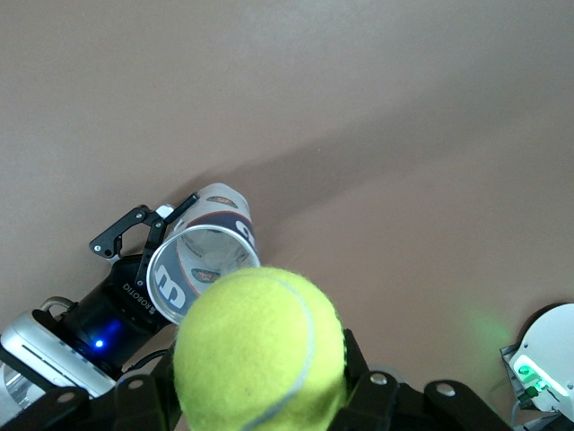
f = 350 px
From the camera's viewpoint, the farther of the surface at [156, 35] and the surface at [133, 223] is the surface at [156, 35].
